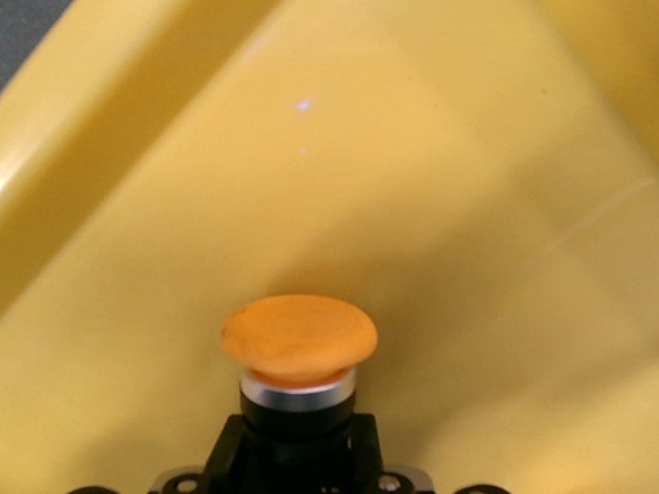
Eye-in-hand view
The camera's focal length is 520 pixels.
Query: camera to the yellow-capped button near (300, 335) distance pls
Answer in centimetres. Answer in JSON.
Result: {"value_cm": 12.5}
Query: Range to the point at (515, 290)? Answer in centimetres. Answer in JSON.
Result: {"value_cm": 15.0}
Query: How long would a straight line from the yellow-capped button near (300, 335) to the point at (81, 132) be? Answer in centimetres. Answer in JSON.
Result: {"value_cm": 6.5}
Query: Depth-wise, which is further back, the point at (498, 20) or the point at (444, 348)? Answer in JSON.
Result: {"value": "point at (444, 348)"}
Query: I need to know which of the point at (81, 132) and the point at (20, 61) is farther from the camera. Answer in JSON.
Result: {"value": "point at (20, 61)"}
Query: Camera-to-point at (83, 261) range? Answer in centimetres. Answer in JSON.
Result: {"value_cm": 14.1}
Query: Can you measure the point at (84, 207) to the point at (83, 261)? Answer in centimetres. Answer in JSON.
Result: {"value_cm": 1.8}
